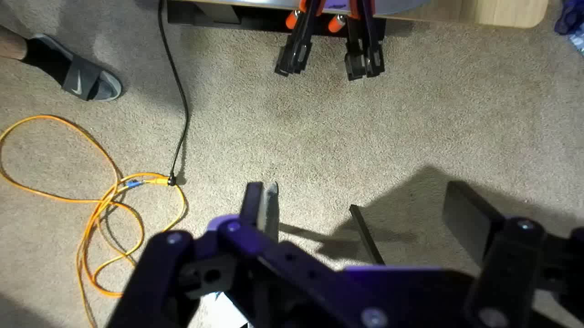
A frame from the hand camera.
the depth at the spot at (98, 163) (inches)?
About 46.9 in from the camera.
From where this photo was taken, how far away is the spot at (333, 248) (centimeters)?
136.4 cm or so.
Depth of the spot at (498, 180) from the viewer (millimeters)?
It's 1342 mm away.
